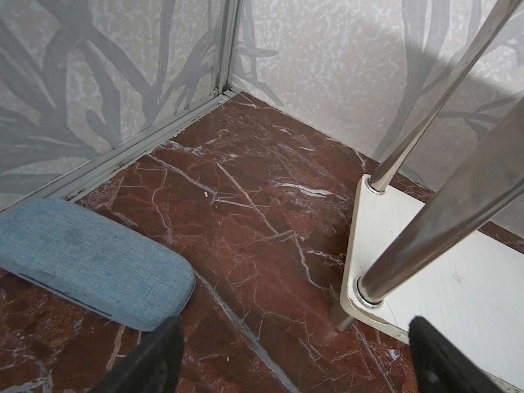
**Is the grey-blue woven-fabric case near (53,242) still farther away than 5.9cm along the line the tool tip is pointing?
Options: No | Yes**
Yes

**Figure out whether the grey-blue woven-fabric case near (53,242) lies left or right of the hand.
Options: right | left**
left

